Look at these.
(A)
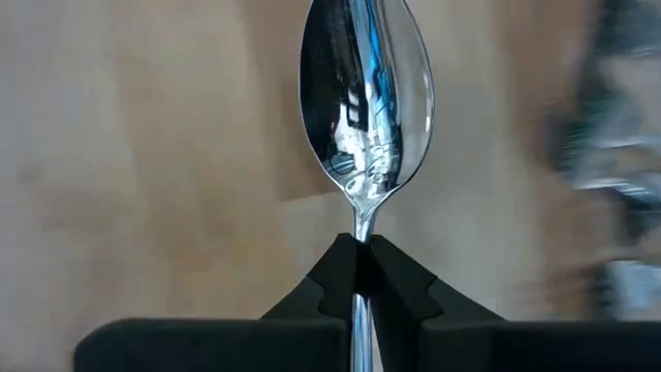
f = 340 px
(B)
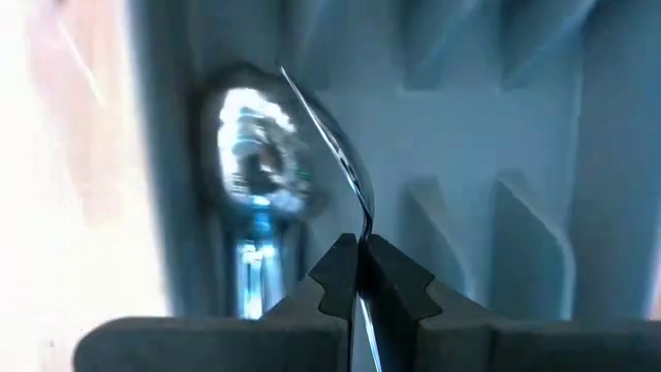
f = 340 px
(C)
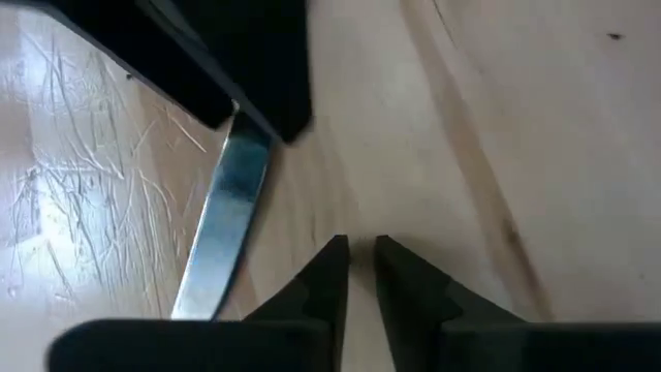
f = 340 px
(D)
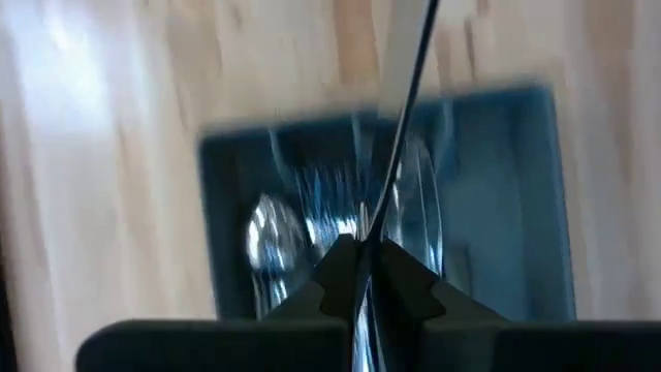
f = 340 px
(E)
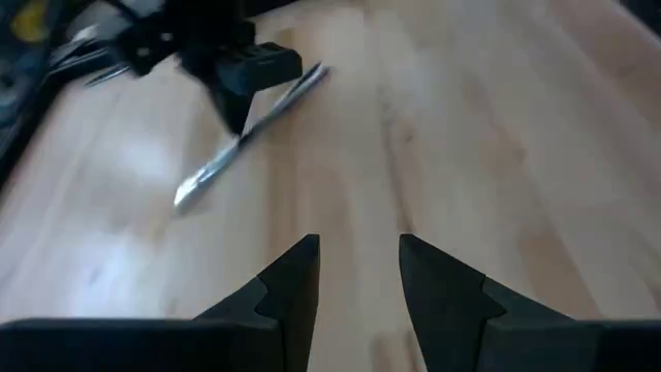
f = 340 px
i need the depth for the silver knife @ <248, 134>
About 13.7 inches
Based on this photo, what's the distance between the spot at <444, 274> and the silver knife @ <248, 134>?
About 12.0 inches
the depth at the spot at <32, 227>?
About 14.5 inches
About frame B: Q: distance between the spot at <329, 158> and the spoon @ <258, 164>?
About 1.5 inches
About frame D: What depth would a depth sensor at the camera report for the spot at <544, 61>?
About 9.5 inches
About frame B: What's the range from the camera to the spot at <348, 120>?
About 6.6 inches
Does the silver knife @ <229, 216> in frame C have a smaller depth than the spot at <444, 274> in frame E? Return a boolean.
False
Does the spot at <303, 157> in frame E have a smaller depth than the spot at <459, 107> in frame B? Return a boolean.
False
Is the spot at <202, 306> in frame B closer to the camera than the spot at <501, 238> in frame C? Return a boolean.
False
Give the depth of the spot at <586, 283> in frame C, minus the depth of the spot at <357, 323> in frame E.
-5.3 inches
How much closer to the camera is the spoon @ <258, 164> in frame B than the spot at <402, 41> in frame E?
8.4 inches
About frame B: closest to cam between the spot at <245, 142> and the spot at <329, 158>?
The spot at <245, 142>
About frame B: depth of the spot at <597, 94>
About 8.1 inches
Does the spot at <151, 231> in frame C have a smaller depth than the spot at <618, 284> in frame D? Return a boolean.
True
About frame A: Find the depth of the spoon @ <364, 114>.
About 3.9 inches
